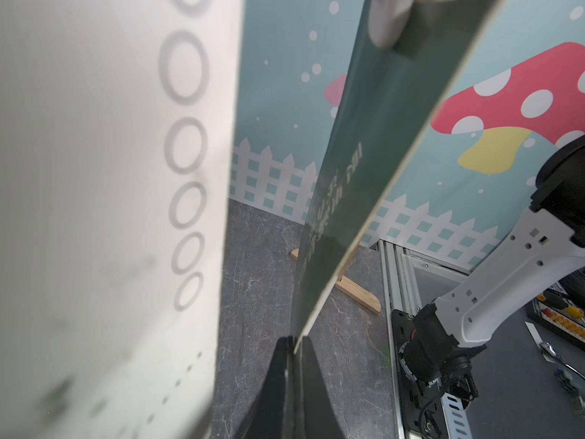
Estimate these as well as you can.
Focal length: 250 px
Seen from the camera, the surface at [252, 391] lies at a depth of 37.5 cm.
The estimated distance from the surface at [470, 396] to the surface at [434, 191] is 38.9 cm.
From the camera's viewpoint, the closer of the surface at [434, 191] and the surface at [324, 47] is the surface at [324, 47].
The distance between the lens and the surface at [554, 337] is 59.6 cm.
